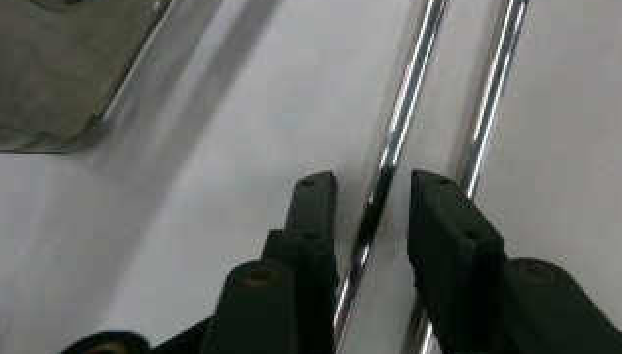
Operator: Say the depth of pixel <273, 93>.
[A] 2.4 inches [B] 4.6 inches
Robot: B
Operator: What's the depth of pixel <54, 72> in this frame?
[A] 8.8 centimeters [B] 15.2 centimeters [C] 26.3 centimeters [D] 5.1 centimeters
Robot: A
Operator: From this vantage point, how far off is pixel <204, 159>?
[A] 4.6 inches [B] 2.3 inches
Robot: A
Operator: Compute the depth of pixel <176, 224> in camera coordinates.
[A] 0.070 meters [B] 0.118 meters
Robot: B
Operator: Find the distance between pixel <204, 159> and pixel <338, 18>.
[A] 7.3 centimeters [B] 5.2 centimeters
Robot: B
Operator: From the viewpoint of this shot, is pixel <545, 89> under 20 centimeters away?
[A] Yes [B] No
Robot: A
